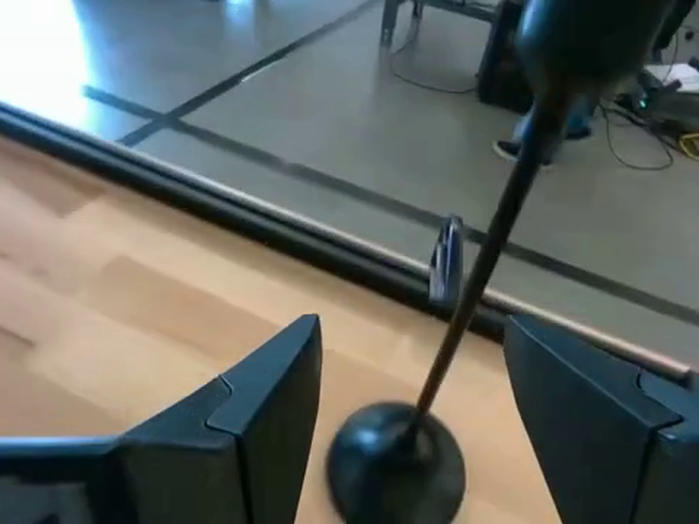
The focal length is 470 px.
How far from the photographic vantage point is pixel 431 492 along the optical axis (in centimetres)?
21.8

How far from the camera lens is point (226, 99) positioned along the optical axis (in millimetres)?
2196

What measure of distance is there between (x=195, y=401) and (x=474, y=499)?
20.8cm

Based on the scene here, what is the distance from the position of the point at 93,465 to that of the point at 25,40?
3.059 m

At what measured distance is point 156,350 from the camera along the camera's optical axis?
0.276 m

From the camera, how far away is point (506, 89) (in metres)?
2.389

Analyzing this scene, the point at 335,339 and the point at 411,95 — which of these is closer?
the point at 335,339

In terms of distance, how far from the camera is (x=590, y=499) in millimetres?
72

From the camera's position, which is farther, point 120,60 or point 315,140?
point 120,60

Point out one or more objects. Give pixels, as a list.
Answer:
- tall black candle stick holder [417,422]

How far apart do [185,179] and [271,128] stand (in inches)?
70.53

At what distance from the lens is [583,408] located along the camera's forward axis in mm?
73

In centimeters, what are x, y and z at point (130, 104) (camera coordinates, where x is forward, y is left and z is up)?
(209.3, 94.2, 68.3)

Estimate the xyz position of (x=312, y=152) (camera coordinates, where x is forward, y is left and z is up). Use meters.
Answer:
(1.973, 0.151, 0.455)

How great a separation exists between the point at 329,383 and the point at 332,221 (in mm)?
1420

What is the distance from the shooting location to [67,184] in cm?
36.9

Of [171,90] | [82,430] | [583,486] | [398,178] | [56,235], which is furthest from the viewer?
[171,90]

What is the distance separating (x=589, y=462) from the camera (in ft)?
0.235
